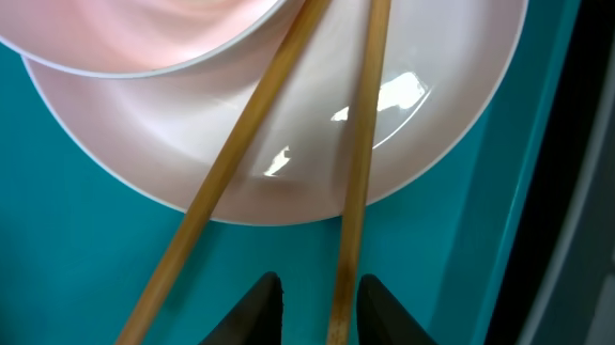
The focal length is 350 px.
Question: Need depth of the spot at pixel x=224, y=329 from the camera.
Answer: Roughly 64 millimetres from the viewpoint.

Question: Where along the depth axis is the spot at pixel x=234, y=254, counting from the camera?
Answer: Close to 150 millimetres.

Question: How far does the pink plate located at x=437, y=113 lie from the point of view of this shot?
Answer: About 131 millimetres.

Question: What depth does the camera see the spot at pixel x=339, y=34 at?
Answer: Around 137 millimetres.

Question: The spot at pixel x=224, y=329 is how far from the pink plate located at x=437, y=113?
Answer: Roughly 106 millimetres.

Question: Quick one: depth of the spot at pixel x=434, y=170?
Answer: The depth is 143 millimetres.

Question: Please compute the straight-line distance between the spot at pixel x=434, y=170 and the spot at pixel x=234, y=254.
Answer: Estimated: 92 millimetres.

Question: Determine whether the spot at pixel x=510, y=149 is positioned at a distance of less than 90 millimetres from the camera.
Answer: No

